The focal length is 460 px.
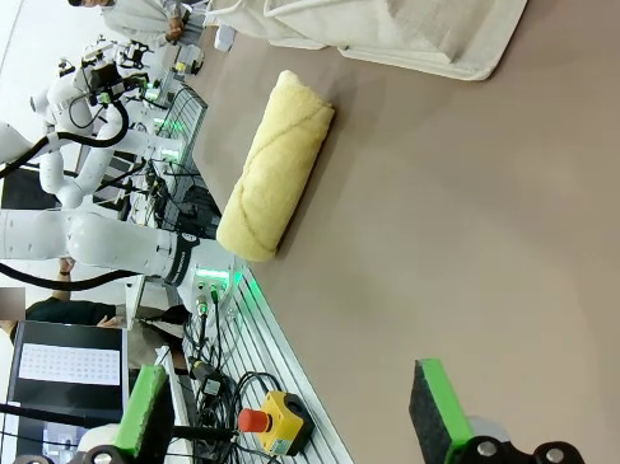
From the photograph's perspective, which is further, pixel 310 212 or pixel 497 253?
pixel 310 212

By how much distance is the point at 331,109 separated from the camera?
52.7 cm

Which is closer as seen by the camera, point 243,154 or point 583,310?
point 583,310

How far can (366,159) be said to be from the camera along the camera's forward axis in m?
0.463

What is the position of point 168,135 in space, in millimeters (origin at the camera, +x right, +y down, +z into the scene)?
(-815, -569, 2576)

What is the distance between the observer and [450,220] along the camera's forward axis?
0.340 meters

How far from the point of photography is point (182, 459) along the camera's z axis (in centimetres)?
101.9

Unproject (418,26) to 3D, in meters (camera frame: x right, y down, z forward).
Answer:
(0.077, -0.148, 0.304)

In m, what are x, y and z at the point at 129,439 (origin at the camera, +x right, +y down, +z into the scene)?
(-0.043, 0.049, 0.096)

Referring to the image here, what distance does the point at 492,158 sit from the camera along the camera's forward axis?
31.7 cm

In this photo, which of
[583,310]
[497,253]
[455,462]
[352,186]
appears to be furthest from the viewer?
[352,186]

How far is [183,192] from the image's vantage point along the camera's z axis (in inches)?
84.75

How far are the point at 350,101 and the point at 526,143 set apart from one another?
268 mm

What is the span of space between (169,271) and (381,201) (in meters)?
0.725

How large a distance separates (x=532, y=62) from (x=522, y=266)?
151mm

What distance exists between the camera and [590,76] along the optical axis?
253mm

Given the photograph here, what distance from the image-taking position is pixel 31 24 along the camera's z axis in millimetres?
3732

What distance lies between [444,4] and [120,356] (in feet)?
4.356

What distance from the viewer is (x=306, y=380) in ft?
2.324

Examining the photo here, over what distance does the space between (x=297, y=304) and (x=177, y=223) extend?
1.818 metres

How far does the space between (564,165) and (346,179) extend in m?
0.254

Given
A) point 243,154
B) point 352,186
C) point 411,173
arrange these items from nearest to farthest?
point 411,173 → point 352,186 → point 243,154

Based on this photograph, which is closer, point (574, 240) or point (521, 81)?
point (574, 240)
